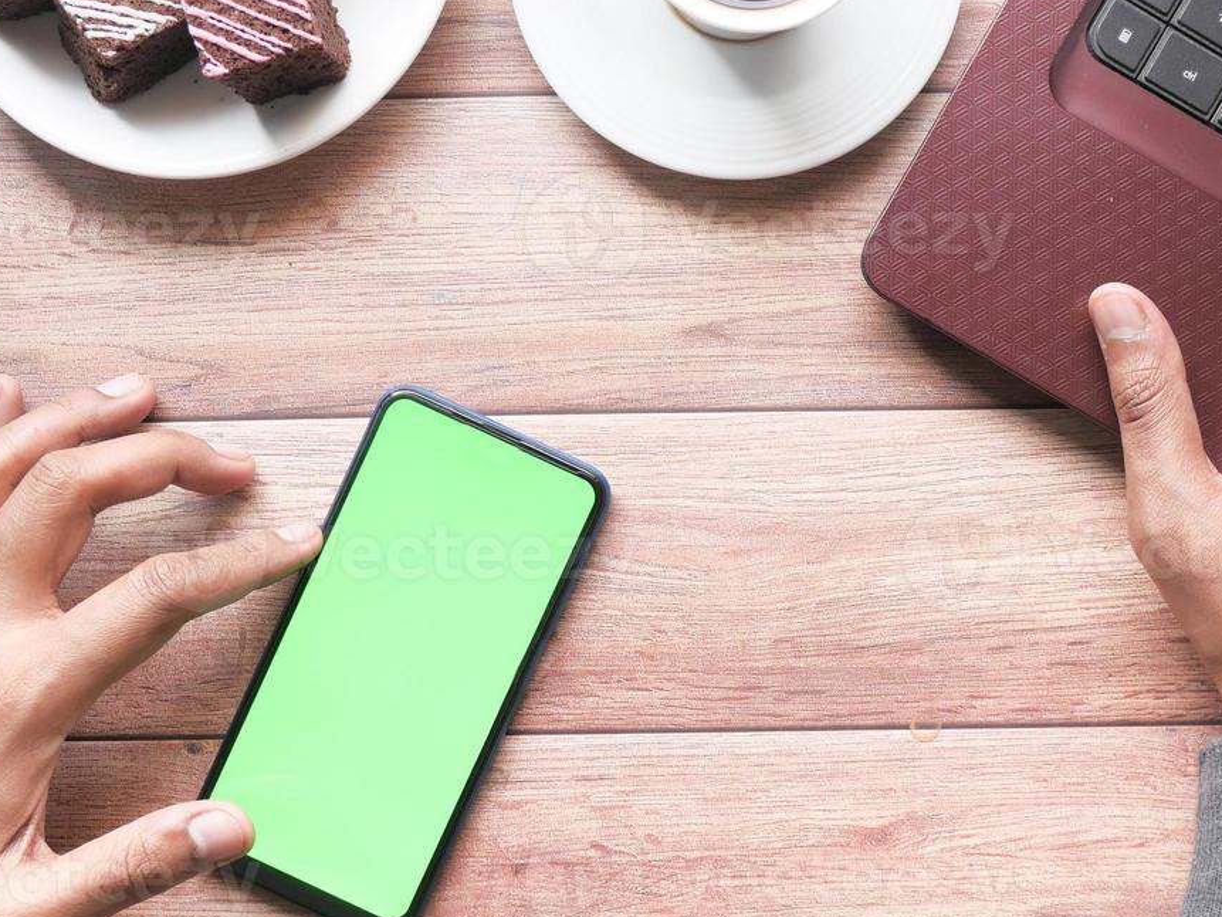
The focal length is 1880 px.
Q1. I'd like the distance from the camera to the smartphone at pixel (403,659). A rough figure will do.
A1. Roughly 575 mm from the viewpoint.

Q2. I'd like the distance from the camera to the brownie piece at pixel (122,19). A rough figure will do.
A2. Somewhere near 541 mm.

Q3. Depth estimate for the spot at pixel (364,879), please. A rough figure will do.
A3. I'd estimate 572 mm.

